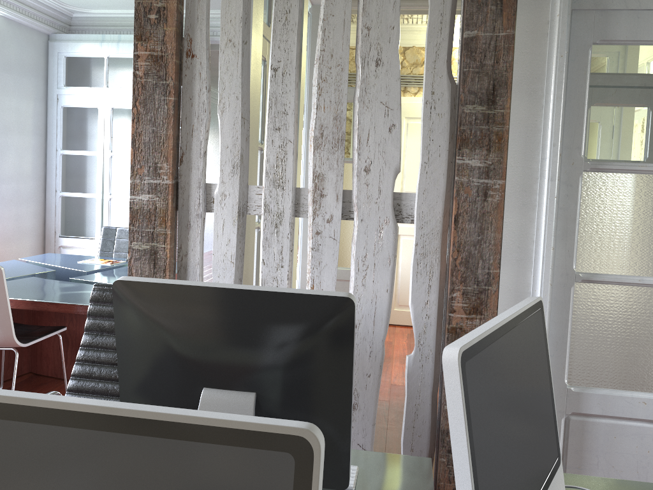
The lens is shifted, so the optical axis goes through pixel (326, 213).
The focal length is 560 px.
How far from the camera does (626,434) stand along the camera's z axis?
210 cm

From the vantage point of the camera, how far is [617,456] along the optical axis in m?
2.11

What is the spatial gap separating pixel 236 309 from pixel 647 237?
1.67 meters

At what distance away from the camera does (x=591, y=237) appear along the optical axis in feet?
6.86

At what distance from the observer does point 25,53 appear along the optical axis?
17.9ft

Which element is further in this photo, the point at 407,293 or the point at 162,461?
the point at 407,293

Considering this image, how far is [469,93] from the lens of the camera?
207 centimetres

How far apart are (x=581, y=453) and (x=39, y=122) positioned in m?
5.56

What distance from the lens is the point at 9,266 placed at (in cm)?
434

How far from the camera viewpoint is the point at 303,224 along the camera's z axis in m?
4.50

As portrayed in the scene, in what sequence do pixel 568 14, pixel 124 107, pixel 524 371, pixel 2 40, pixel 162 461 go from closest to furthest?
pixel 162 461 → pixel 524 371 → pixel 568 14 → pixel 2 40 → pixel 124 107

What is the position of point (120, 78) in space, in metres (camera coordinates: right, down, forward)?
(-2.20, -1.44, 6.03)

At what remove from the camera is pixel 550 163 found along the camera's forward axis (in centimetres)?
202

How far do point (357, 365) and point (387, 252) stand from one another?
461 millimetres

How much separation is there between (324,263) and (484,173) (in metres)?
0.70

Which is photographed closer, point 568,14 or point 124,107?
point 568,14

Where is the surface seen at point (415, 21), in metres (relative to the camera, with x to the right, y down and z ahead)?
(0.85, -1.84, 5.41)

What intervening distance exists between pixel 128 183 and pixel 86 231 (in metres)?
0.73

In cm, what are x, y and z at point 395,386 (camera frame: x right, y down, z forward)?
(48, 122, 398)

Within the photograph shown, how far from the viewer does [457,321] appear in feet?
6.94

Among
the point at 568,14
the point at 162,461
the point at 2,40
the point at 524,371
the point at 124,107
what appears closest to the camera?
the point at 162,461

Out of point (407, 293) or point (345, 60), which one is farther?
point (407, 293)

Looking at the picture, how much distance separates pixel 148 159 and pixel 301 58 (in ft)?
5.44
